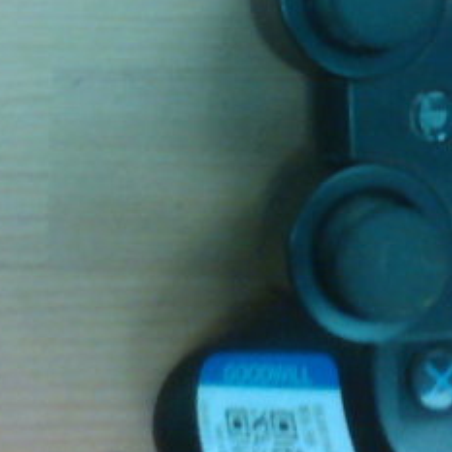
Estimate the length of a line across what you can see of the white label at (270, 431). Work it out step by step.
Real size ≈ 2.9 cm
Opposite edges: (198, 431), (348, 431)
Size in the image = 348 - 198 = 150 px
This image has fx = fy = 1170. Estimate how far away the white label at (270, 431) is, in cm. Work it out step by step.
Distance = focal length · real size / size in the image = 1170 · 2.9 / 150 = 22.6 cm
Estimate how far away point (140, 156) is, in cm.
24.5
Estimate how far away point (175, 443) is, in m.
0.226
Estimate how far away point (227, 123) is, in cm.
24.5
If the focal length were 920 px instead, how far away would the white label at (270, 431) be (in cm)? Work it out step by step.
Distance = focal length · real size / size in the image = 920 · 2.9 / 150 = 17.8 cm
